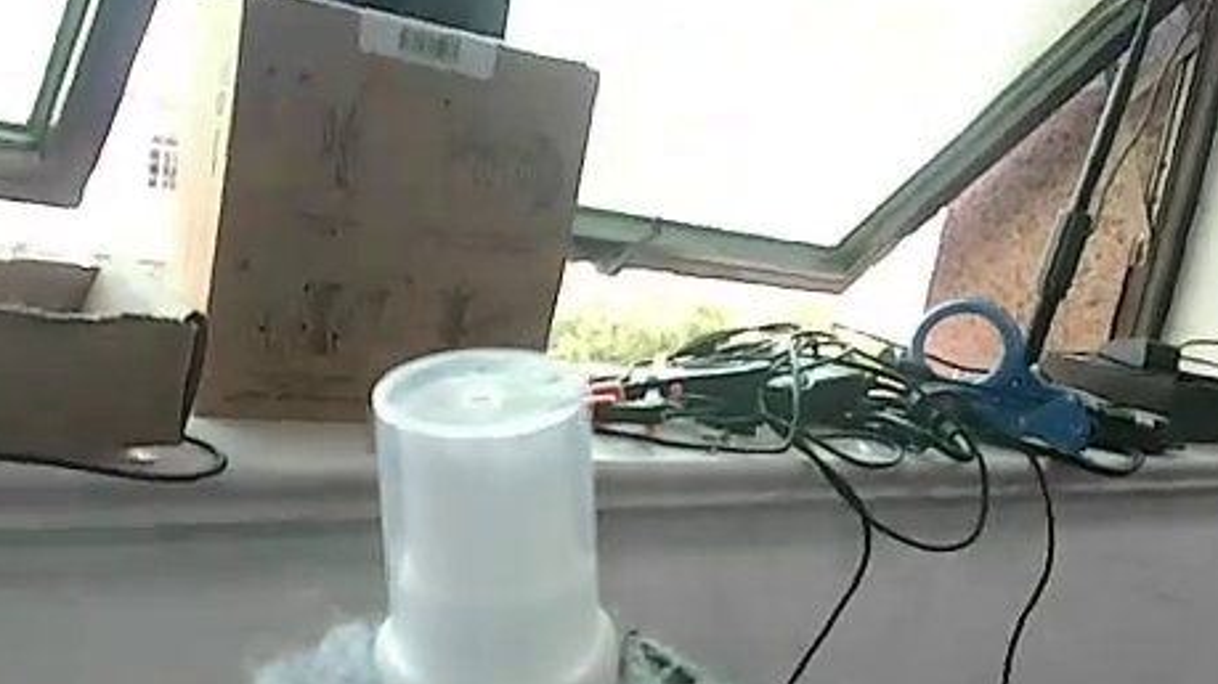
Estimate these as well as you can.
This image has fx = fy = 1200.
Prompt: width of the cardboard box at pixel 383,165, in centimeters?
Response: 21.5 centimeters

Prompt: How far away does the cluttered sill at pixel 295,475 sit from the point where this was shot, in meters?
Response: 0.535 meters

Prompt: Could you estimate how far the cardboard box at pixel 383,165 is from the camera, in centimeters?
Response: 61.5 centimeters

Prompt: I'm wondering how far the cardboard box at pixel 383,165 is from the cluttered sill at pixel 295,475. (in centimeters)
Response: 18.3 centimeters

